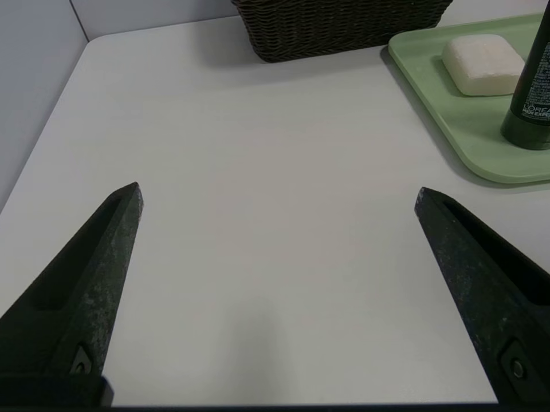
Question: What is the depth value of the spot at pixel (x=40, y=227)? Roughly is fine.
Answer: about 32cm

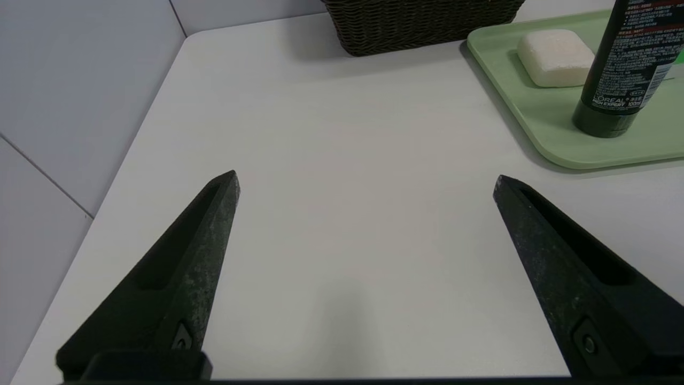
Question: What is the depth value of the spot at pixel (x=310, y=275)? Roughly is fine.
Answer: about 26cm

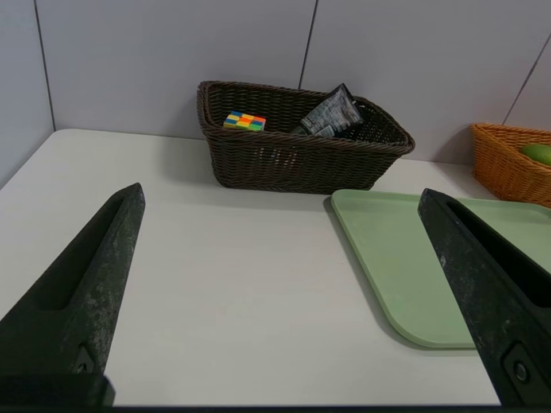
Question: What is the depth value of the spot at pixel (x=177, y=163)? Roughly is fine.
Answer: about 56cm

